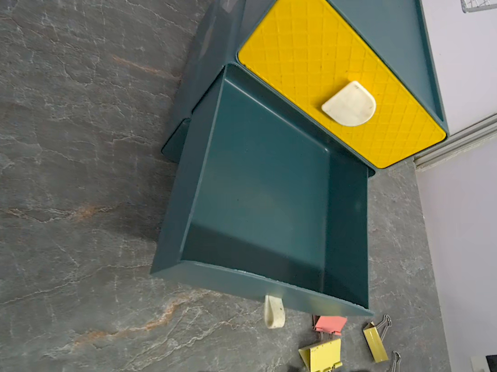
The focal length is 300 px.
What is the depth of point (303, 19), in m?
0.194
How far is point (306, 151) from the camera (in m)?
0.356
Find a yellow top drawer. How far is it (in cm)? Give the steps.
Location: (303, 52)
Opposite edges: (308, 114), (374, 53)
Span in the image = √((374 − 308)² + (114 − 53)²) = 90 px
True span ≈ 6.6 cm
Depth = focal length × true span / span in the image = 300 × 6.6 / 90 = 22.0 cm
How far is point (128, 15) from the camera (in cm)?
35.7
